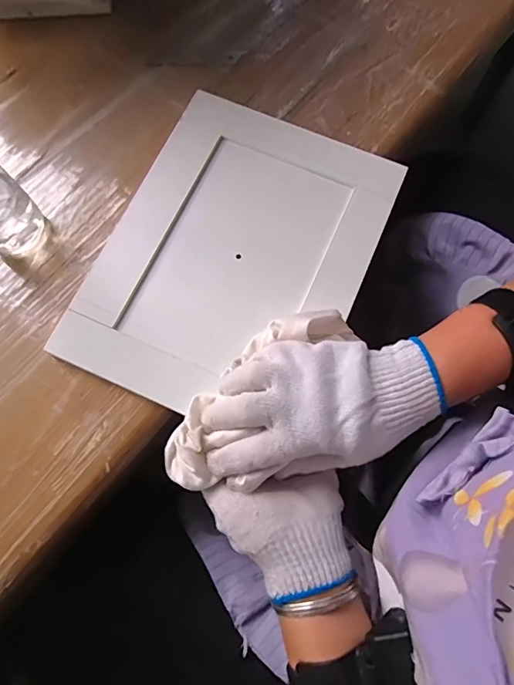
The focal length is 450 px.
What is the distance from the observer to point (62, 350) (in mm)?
365

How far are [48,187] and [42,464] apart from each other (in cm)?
25.3

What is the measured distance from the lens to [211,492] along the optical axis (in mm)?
324

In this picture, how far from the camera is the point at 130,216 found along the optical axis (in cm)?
41.1

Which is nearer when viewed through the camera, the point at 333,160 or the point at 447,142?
the point at 333,160

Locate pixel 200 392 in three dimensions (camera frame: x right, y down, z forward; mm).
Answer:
(-45, 39, 357)

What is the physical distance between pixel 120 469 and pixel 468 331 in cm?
27.9

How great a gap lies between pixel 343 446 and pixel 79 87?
17.37 inches

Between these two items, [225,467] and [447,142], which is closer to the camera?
[225,467]

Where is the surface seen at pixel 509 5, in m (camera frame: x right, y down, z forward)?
(0.283, -0.378, 0.506)

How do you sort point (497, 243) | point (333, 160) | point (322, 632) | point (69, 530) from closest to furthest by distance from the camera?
point (322, 632)
point (69, 530)
point (333, 160)
point (497, 243)

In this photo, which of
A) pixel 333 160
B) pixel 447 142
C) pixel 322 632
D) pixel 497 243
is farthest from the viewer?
pixel 447 142

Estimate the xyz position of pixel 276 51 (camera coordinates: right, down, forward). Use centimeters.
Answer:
(2.1, -31.3, 48.4)

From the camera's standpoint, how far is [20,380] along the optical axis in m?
0.371

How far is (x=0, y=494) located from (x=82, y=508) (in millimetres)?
63

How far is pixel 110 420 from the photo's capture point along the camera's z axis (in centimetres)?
36.2

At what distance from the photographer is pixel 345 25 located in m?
0.488

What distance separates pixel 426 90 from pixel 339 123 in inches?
3.87

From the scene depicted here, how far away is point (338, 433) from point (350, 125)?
0.318m

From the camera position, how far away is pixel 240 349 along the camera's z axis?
0.375 meters

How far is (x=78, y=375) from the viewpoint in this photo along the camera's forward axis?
0.372m

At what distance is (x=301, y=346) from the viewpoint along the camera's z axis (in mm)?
325

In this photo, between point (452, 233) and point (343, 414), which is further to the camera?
point (452, 233)
